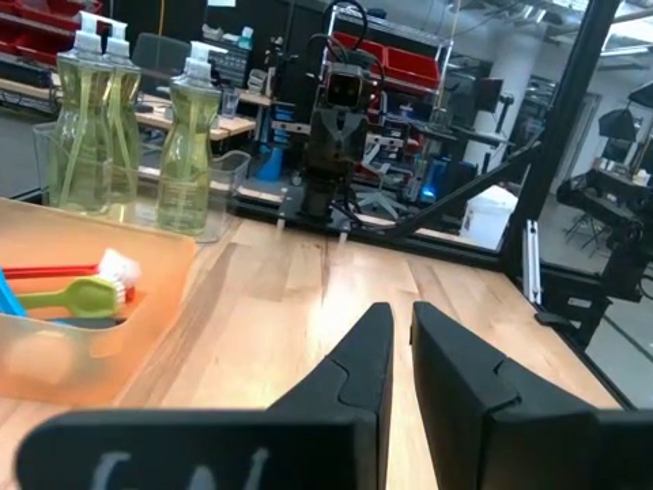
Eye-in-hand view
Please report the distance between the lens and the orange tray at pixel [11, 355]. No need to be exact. 28 cm, roughly.
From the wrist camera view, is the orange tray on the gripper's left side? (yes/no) yes
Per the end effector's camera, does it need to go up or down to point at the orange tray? Needs to go down.
